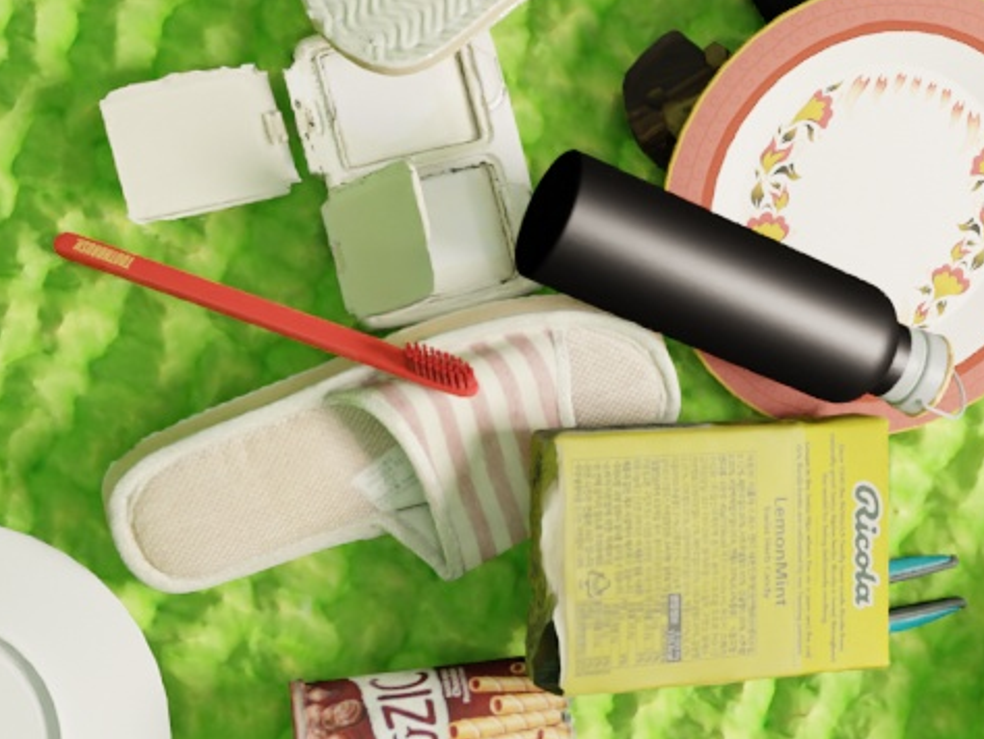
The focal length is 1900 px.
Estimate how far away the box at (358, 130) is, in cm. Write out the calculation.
Edges: (118, 180), (529, 180)
Real size parallel to the image plane ~ 18.4 cm
Size in the image = 529 - 118 = 411 px
Depth = focal length * real size / size in the image = 1900 * 18.4 / 411 = 85.1 cm
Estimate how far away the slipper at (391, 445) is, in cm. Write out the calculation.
Edges: (129, 572), (670, 354)
Real size parallel to the image plane ~ 26.4 cm
Size in the image = sqrt((670 - 129)**2 + (572 - 354)**2) = 583 px
Depth = focal length * real size / size in the image = 1900 * 26.4 / 583 = 86.0 cm
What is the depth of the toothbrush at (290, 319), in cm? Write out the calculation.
Edges: (51, 241), (478, 384)
Real size parallel to the image plane ~ 19.8 cm
Size in the image = sqrt((478 - 51)**2 + (384 - 241)**2) = 450 px
Depth = focal length * real size / size in the image = 1900 * 19.8 / 450 = 83.6 cm
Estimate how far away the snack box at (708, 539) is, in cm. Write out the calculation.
Edges: (534, 555), (888, 555)
Real size parallel to the image plane ~ 16.3 cm
Size in the image = 888 - 534 = 354 px
Depth = focal length * real size / size in the image = 1900 * 16.3 / 354 = 87.5 cm
